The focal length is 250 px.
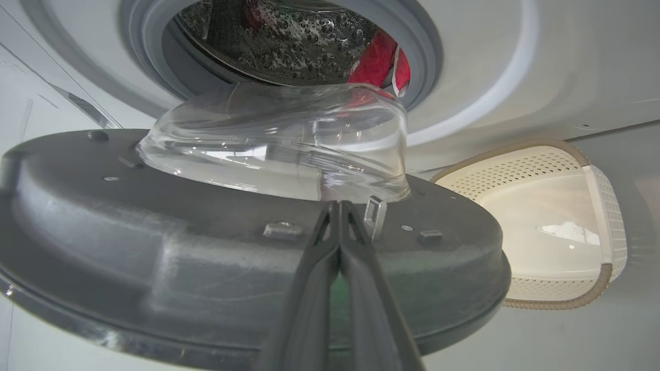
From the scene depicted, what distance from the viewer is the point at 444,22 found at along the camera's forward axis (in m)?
0.20

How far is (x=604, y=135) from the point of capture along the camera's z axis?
30.8cm

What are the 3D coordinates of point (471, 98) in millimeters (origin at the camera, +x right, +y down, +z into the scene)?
(168, -127, 298)

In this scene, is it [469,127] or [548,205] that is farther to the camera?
[548,205]

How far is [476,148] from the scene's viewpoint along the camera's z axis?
413 millimetres

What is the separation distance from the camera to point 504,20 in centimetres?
19.0

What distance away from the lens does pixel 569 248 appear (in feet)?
1.33

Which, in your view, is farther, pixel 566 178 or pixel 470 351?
pixel 470 351

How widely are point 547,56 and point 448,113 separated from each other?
0.14m

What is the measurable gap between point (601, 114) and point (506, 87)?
111 mm

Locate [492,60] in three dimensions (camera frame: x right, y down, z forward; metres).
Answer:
(0.152, -0.136, 0.233)

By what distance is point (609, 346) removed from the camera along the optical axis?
1.120 ft

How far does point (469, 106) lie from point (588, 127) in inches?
5.60

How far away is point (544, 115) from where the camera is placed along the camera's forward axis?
286 millimetres

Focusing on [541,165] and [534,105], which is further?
[541,165]

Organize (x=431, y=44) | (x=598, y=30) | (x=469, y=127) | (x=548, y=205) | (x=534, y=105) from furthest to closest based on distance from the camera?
(x=548, y=205), (x=469, y=127), (x=534, y=105), (x=431, y=44), (x=598, y=30)

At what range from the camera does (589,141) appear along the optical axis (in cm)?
32.7

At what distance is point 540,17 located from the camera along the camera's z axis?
0.577 feet

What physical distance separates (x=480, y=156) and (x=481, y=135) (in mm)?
71

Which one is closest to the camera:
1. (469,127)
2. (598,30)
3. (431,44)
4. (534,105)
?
(598,30)

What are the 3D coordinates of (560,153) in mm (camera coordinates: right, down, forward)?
(308, -68, 329)

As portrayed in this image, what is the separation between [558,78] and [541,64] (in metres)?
0.03

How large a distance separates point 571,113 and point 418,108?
16.7 centimetres
